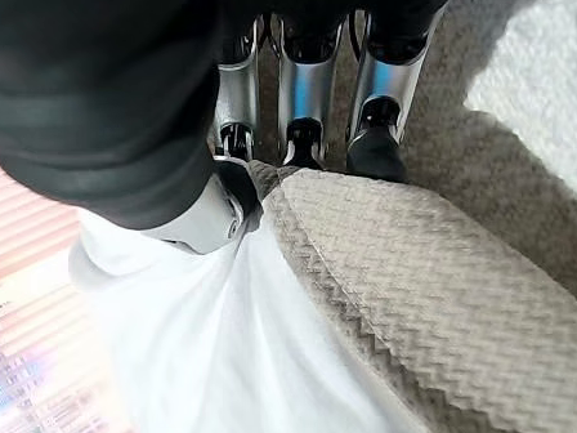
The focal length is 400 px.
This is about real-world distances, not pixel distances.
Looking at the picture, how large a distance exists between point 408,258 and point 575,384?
4.1cm

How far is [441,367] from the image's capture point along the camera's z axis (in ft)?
0.263

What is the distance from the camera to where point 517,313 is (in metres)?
0.085

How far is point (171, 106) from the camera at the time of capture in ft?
0.202

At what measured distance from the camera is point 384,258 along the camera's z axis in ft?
0.280

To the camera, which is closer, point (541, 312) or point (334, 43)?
point (541, 312)

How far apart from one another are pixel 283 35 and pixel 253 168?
3.7 cm

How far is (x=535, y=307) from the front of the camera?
87mm

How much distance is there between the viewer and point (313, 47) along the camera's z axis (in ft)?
0.380

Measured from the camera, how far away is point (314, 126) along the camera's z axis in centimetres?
13.3

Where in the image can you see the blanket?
(432,295)

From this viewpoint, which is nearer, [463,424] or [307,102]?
[463,424]

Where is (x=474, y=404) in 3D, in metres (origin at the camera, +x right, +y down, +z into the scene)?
(0.036, 0.036, 0.080)

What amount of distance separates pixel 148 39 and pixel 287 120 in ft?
0.268

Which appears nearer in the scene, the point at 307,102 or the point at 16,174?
the point at 16,174

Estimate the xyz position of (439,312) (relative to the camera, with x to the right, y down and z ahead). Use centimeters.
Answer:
(2.9, 1.9, 8.2)

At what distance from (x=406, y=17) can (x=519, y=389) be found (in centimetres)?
8.5

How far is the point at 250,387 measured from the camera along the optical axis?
0.110 meters
